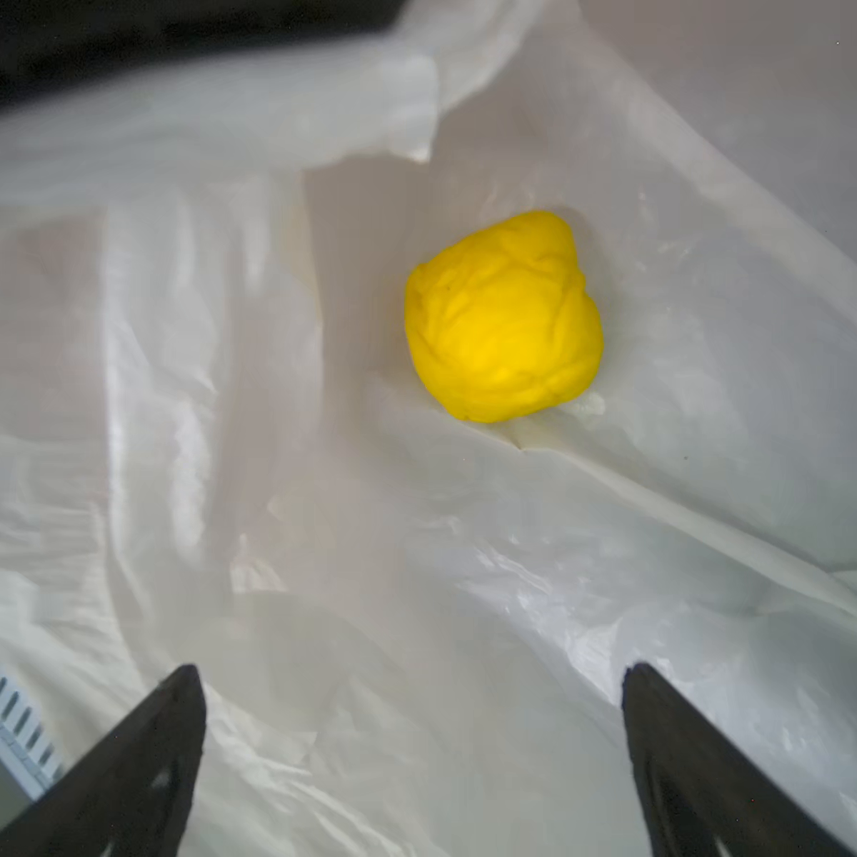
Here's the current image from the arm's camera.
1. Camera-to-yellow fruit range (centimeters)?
about 15.0 centimetres
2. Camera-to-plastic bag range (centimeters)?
about 20.4 centimetres
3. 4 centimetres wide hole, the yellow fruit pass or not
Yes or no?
no
